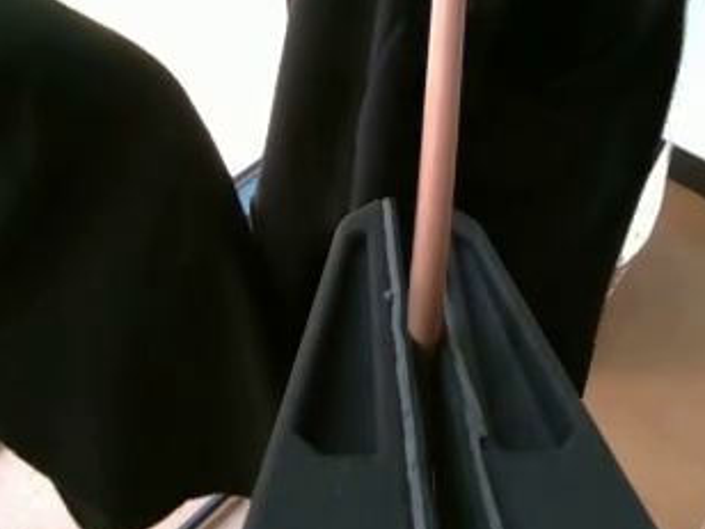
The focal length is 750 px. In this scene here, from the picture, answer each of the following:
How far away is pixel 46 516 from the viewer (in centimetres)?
117.2

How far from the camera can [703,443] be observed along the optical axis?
120.3 cm

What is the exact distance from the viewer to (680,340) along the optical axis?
51.61 inches

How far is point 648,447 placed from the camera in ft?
3.94
